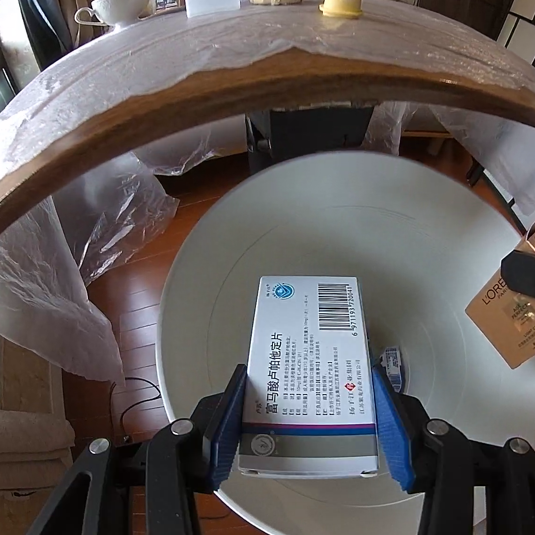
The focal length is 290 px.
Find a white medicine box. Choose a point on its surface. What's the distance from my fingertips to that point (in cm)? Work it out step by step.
Where the fingertips would meet: at (307, 379), depth ≈ 13.1 cm
White medicine box: at (311, 369), depth ≈ 10.6 cm
Ahead = object depth - fingertip depth = 10.6 - 13.1 = -2.5 cm
Right of the fingertips ≈ 0.1 cm
Down from the fingertips ≈ -1.0 cm
Total distance = √(ahead² + right² + down²) = √((-2.5)² + 0.1² + (-1.0)²) = 2.7 cm
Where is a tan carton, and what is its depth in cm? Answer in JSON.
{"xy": [520, 318], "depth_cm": 11.0}
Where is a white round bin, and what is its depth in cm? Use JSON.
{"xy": [475, 261], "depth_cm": 21.1}
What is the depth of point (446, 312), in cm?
26.4
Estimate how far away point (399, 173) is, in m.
0.194
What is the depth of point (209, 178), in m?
1.109
